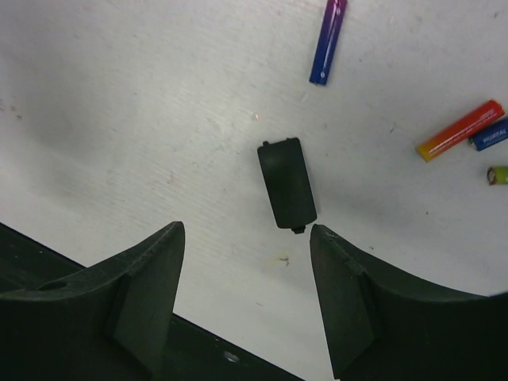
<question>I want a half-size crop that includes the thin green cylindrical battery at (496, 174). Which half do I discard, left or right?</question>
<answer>left</answer>
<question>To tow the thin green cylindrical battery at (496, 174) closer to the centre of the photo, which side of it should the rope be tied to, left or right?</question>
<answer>left</answer>
